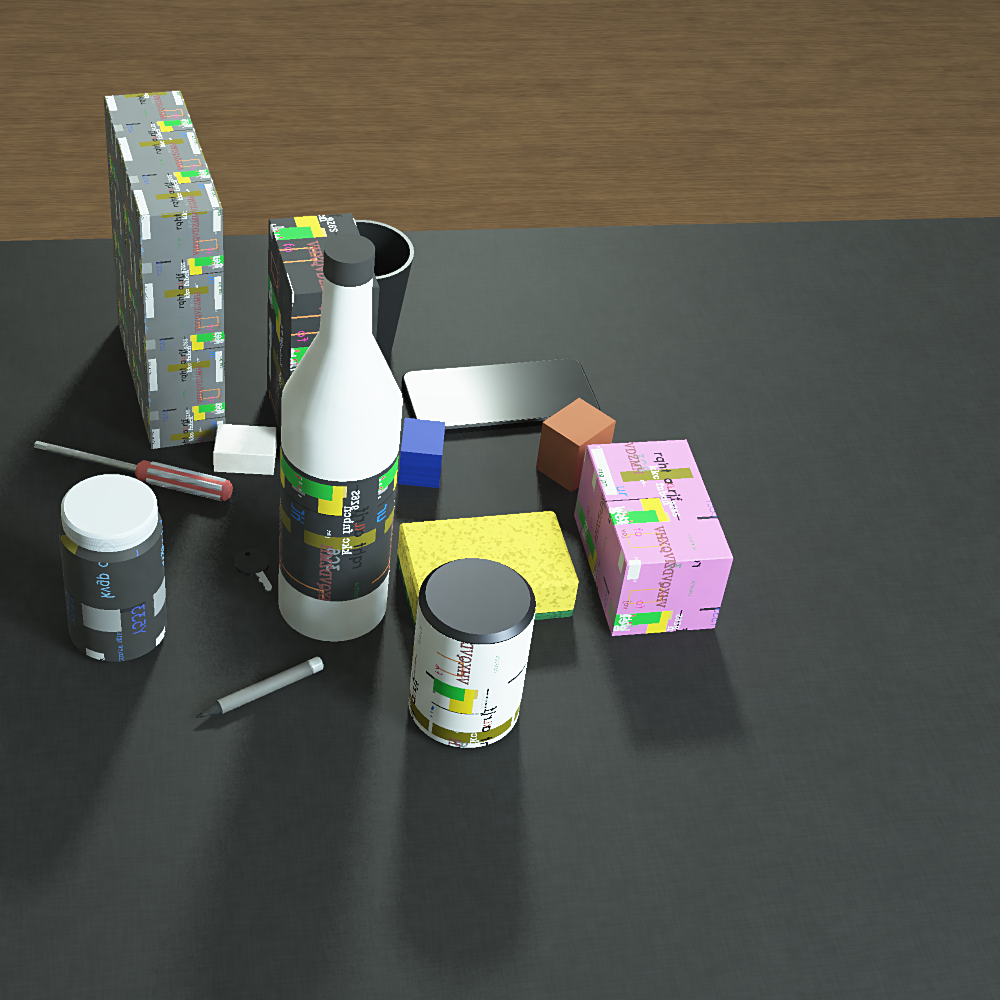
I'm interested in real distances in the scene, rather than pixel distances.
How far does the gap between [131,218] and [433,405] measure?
28.6cm

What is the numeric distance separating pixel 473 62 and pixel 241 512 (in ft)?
7.857

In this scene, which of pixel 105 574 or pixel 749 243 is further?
pixel 749 243

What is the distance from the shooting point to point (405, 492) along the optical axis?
1317mm

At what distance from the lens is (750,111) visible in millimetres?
3471

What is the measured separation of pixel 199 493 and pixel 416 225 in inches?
72.85

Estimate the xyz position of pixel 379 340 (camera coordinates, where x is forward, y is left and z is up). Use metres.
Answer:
(1.402, 0.097, 0.128)

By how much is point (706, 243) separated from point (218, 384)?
52.0cm

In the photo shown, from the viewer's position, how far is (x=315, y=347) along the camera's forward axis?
3.497ft

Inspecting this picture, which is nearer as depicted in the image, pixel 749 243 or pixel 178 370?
pixel 178 370

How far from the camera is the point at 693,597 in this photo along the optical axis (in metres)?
1.217

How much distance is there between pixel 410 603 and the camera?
4.010ft

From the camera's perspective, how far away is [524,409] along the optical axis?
54.68 inches

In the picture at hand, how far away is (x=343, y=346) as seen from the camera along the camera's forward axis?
41.48 inches

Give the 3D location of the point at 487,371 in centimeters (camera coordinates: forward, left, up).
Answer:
(141.9, 1.0, 10.4)

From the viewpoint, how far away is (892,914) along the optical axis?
108.3cm

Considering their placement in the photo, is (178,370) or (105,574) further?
(178,370)
